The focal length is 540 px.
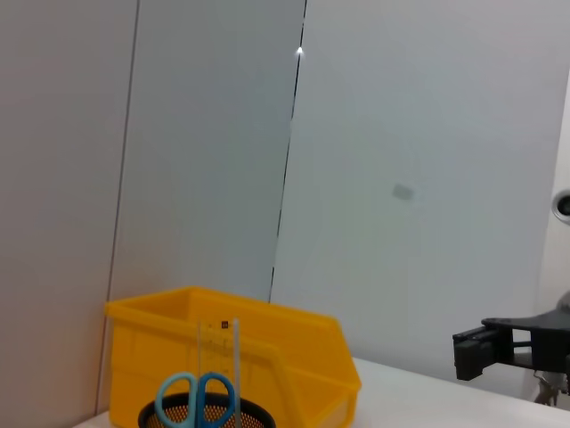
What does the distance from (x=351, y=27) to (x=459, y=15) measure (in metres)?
0.160

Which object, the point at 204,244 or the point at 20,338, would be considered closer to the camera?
the point at 20,338

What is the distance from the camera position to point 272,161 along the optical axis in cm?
84.9

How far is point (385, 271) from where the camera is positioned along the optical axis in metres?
0.850

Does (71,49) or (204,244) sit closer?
(71,49)

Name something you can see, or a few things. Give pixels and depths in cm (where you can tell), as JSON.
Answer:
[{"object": "scissors", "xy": [196, 396], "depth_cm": 35.0}, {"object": "yellow trash can", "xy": [258, 343], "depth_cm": 44.2}, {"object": "ruler", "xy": [235, 366]}]

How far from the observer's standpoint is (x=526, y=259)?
77.8 centimetres

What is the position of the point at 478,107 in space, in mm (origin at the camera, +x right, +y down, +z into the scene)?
(292, -159, 797)

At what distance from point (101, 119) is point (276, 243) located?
0.459 meters

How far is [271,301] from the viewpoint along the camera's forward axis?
920mm

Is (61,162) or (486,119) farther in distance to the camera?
(486,119)

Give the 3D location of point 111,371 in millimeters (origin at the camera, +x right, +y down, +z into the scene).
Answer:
(-172, 160, 564)

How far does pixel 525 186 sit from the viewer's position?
0.778 m

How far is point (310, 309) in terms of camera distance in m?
0.895

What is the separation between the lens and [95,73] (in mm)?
488

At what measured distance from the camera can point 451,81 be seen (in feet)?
2.653

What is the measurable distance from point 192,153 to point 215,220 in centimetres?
10.8

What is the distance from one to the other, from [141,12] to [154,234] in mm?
227
